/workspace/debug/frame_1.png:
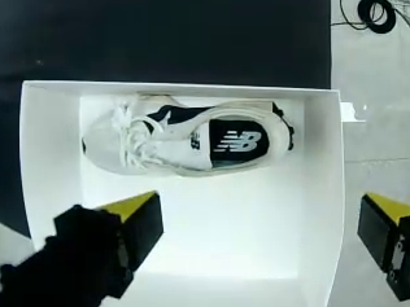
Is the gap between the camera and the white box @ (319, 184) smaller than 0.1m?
No.

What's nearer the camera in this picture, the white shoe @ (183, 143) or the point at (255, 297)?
white shoe @ (183, 143)

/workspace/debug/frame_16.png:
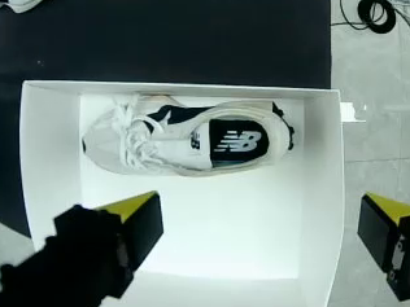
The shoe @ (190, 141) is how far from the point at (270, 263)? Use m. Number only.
0.250

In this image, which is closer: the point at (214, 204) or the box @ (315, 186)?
box @ (315, 186)

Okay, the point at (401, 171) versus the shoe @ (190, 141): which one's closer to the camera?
shoe @ (190, 141)

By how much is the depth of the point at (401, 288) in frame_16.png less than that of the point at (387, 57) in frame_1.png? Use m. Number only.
0.925

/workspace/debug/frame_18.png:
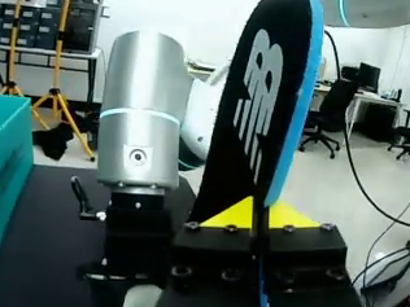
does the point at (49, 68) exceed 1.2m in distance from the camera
Yes.

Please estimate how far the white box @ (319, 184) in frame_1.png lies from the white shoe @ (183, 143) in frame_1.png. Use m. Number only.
0.169

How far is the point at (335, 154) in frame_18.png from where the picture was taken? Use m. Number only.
3.082

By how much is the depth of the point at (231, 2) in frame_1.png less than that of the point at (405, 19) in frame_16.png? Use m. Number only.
0.572

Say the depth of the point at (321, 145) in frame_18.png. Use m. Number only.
3.337

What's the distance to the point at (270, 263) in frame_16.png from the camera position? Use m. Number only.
0.413

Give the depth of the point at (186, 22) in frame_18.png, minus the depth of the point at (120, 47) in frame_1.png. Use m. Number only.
2.375

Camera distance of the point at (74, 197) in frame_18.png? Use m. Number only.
0.531

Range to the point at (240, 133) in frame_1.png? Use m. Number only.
0.350

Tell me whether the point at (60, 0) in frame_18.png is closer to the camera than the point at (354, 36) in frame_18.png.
Yes.

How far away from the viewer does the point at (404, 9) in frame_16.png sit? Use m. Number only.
0.929

